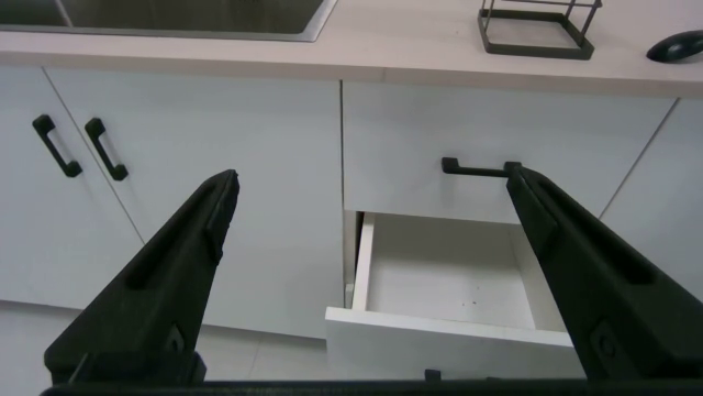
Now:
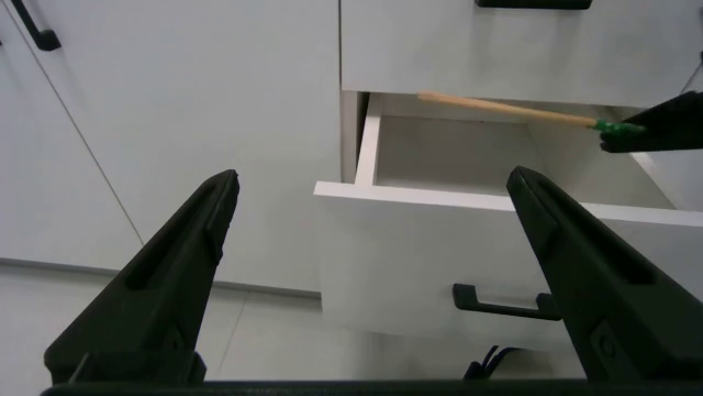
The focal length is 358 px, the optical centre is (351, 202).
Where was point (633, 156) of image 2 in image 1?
hidden
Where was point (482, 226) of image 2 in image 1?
[439, 346]
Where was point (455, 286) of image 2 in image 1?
[423, 374]
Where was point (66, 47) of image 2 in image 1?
[132, 175]
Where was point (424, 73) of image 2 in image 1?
[406, 205]
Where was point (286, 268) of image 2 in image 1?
[296, 322]
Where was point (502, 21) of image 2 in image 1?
[463, 179]
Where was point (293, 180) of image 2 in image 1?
[304, 265]
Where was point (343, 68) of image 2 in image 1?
[345, 200]
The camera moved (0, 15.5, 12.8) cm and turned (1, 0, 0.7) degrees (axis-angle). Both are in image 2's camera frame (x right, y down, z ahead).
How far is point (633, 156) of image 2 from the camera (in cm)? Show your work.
Match in image 1: hidden, so can't triangulate
Estimated depth ≈ 38.7 cm
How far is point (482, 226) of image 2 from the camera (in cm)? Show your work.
Match in image 1: (439, 346)
Lens distortion: small
With the camera's turn undone = (439, 346) rotated by (-1, 0, -0.7) degrees = (441, 352)
Disparity in y = 352 - 226 = 126 px
Pixels from centre = 352 - 202 = 150 px
Depth = (focal length * move down - pixels from centre * move ahead) / disparity = (358 * 15.5 - 150 * 12.8) / 126 = (5549 - 1920) / 126 = 3629 / 126 = 28.8 cm
